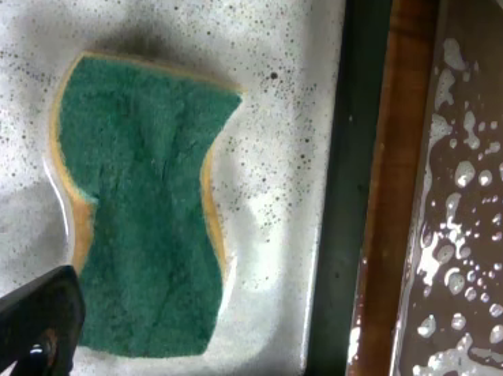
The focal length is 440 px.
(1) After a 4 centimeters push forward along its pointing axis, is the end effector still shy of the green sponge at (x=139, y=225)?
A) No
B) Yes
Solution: B
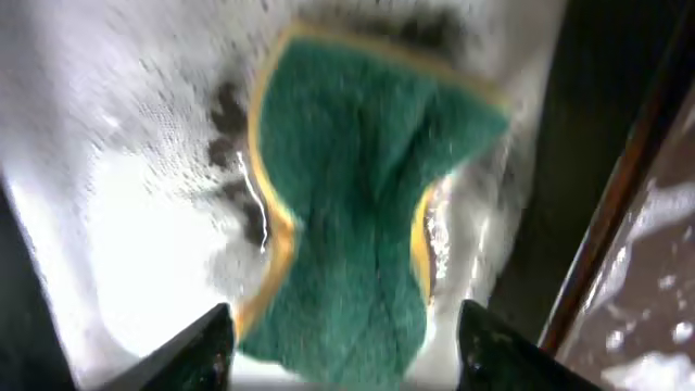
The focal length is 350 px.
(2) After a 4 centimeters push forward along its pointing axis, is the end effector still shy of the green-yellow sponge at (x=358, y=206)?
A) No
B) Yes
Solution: A
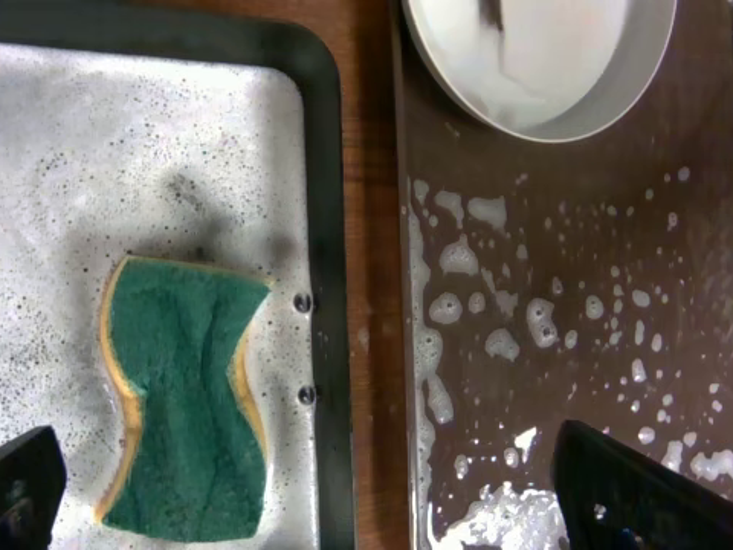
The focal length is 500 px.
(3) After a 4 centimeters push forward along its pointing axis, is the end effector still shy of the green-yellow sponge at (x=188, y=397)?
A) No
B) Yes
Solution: B
